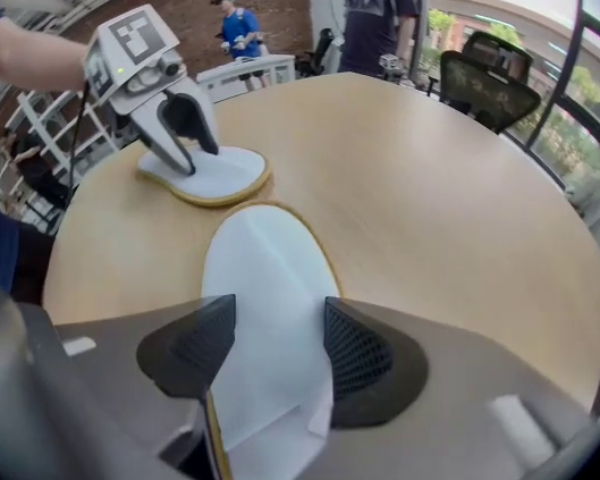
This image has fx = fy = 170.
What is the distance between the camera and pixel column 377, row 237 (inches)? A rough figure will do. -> 6 in
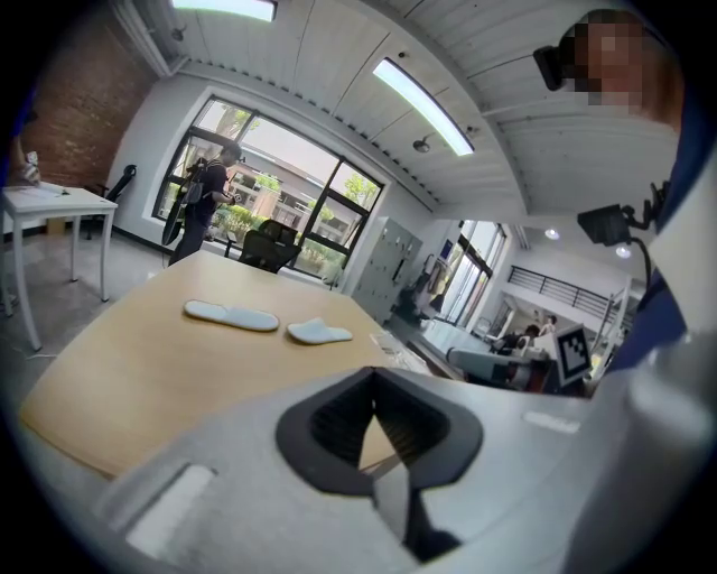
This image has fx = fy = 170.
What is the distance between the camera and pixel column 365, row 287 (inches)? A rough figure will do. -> 105 in
